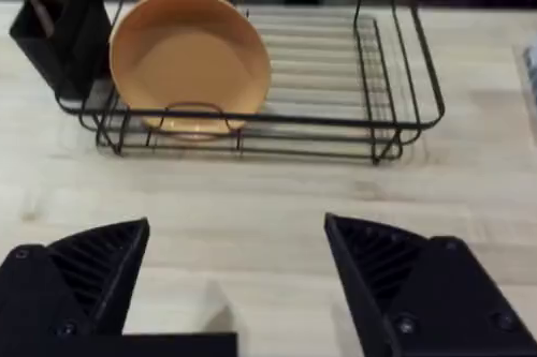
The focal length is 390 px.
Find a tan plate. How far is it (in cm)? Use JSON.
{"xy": [189, 59], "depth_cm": 44.6}
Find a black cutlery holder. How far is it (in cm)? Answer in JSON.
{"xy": [62, 54], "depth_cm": 43.6}
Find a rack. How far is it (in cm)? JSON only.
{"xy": [353, 97], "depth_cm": 53.5}
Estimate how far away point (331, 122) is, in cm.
42.8
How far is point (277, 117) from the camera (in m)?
0.45
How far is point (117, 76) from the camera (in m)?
0.44
